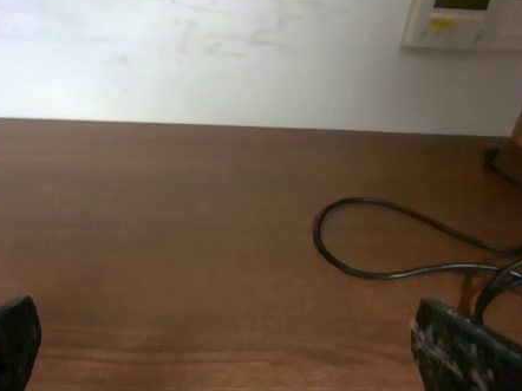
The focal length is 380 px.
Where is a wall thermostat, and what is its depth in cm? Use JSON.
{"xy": [480, 1], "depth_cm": 54.1}
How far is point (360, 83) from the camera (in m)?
0.60
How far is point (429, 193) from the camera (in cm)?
47.9
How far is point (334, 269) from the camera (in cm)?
35.0
